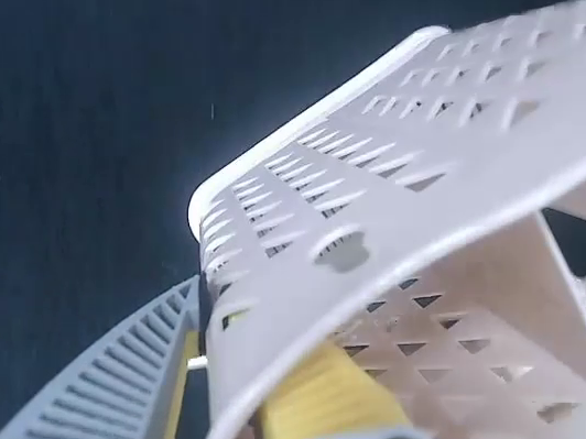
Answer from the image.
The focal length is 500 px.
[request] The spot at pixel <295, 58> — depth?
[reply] 22.6 cm
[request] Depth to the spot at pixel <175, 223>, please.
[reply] 23.1 cm
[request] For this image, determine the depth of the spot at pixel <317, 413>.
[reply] 8.5 cm
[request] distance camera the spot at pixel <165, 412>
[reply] 9.3 cm
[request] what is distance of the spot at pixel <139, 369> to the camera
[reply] 9.5 cm
